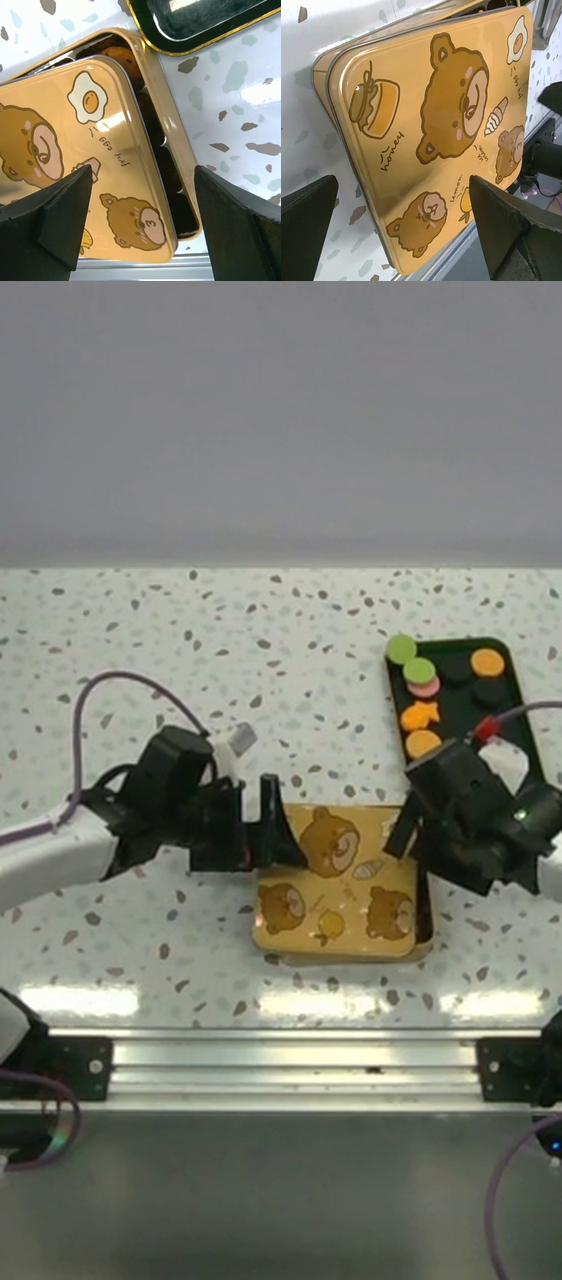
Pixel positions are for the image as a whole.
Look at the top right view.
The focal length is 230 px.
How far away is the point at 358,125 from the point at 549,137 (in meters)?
0.50

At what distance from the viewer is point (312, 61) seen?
151 mm

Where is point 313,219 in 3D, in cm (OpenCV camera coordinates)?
(-5.3, 3.9, 11.0)

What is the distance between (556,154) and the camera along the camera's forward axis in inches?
16.24

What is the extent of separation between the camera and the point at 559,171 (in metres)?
0.41

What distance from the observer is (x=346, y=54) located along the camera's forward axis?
106 millimetres

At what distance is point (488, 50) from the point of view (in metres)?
0.16

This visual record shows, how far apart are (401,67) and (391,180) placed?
0.07m

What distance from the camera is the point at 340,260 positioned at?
207mm

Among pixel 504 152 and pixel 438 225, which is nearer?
pixel 438 225

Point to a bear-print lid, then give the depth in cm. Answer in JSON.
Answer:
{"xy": [440, 117], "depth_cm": 15.2}

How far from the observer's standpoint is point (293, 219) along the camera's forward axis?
0.09 meters

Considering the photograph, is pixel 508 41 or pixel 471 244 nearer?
pixel 508 41

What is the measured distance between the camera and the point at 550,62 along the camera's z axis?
17.02 inches

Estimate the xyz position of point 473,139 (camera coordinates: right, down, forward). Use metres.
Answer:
(0.043, -0.001, 0.187)

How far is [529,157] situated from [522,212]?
15.38 inches

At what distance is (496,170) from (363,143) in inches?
6.14
